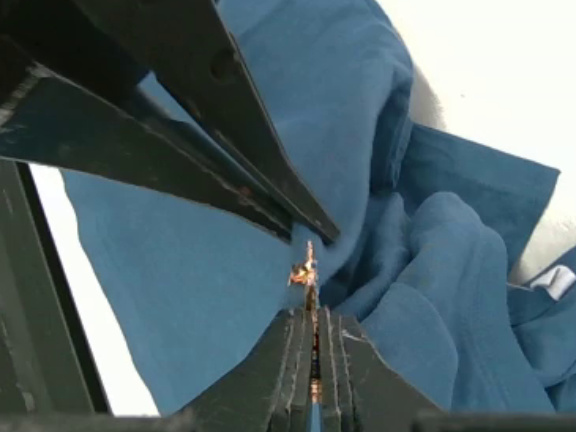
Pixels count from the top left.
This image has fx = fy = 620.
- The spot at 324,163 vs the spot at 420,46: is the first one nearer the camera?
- Yes.
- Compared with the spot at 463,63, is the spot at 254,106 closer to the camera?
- Yes.
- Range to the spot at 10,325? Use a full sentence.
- From the lens, the spot at 10,325 is about 0.482 m away.
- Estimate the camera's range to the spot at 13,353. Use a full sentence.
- Along the camera's viewing axis, the spot at 13,353 is 0.481 m out.
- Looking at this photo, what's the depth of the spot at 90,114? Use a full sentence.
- In this image, the depth of the spot at 90,114 is roughly 0.127 m.
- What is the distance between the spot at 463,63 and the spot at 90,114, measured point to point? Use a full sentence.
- Taking depth into account, the spot at 463,63 and the spot at 90,114 are 0.240 m apart.
